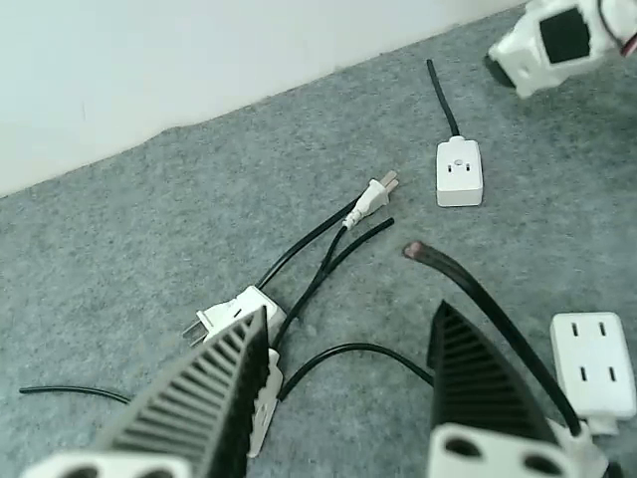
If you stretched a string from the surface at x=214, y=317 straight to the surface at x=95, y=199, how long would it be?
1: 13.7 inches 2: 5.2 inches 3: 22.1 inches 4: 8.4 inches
4
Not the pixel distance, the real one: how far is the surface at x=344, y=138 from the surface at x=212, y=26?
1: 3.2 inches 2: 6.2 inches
2
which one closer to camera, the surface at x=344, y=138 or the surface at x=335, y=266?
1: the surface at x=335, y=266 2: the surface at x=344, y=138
1
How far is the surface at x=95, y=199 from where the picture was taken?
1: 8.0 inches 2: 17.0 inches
2
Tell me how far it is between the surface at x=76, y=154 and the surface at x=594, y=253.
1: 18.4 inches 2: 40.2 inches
1
